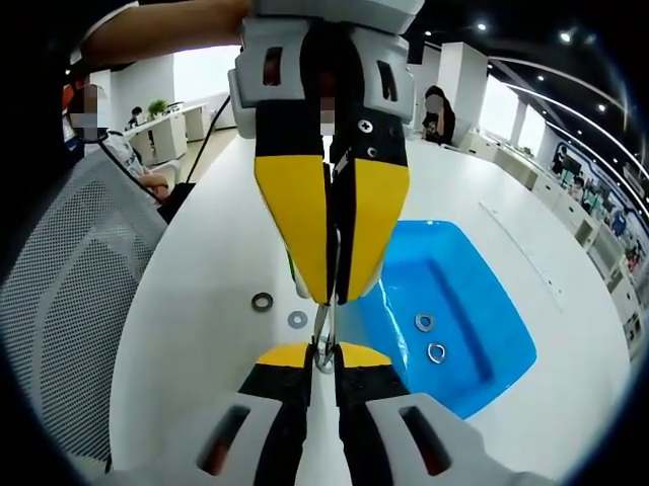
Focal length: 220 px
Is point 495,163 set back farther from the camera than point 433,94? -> Yes
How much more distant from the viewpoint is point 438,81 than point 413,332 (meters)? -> About 2.73 m
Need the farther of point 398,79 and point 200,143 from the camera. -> Point 200,143
